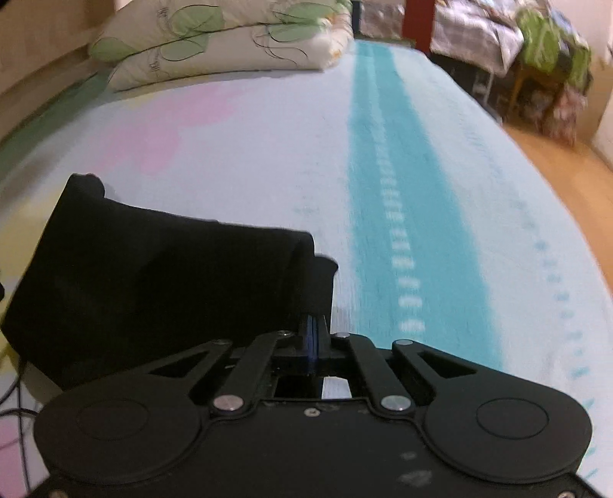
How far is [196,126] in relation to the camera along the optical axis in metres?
0.39

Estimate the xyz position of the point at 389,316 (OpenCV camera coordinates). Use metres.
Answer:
(0.049, 0.039, 0.184)

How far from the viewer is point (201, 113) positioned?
420 millimetres

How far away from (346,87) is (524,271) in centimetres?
45.5

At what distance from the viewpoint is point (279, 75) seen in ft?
1.74

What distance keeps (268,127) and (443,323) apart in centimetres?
33.3

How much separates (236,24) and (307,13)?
6.49 inches

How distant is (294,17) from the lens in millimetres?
455

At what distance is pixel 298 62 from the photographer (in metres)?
0.51

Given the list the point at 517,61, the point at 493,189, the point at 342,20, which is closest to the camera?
the point at 493,189

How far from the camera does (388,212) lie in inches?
9.97

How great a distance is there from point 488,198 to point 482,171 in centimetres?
5.9

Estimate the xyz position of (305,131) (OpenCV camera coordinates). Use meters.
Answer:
(-0.013, -0.170, 0.356)

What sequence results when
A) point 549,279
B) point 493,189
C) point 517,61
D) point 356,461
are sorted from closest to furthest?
point 356,461
point 549,279
point 493,189
point 517,61

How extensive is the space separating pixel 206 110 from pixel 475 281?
0.48 metres

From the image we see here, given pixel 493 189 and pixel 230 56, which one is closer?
pixel 493 189

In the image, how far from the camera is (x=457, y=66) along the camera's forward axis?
1.07 m

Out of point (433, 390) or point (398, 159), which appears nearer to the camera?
point (433, 390)

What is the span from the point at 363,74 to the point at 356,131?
310 millimetres

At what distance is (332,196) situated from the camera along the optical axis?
0.875 ft

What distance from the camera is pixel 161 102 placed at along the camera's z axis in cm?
48.8

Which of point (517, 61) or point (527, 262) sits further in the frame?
point (517, 61)

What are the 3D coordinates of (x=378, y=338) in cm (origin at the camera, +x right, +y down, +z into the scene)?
(4.0, 5.1, 17.4)
